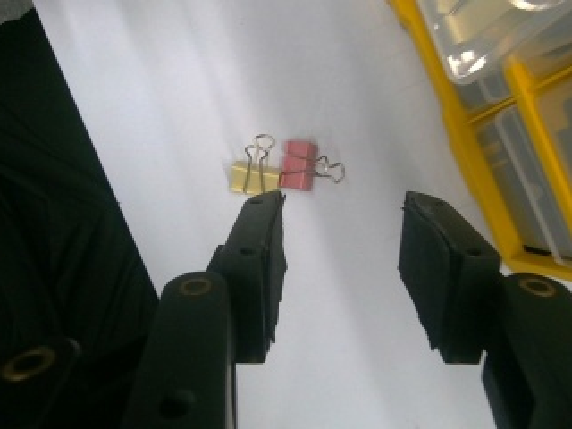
Distance from camera to the yellow clip near [251, 176]: does it exceed 21 inches? Write 1 for yes and 0 for no. 0
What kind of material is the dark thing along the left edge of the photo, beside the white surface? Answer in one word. Fabric
Length of the straight line joining the yellow clip near [251, 176] and the spot at pixel [438, 302], in inches? Round it. Number only. 11
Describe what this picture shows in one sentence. A dark gripper with two fingers is over a white surface with a yellow binder clip and a red binder clip on it, next to a yellow-framed organizer with clear plastic parts and some dark fabric.
Let me know whether the spot at pixel [354, 281] is farther from the camera than 25 inches. Write 1 for yes and 0 for no. 0
Now find how far the red clip near [297, 165] is from the spot at pixel [106, 47]. [inches] Round it. Number only. 8
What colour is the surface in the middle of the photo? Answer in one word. White
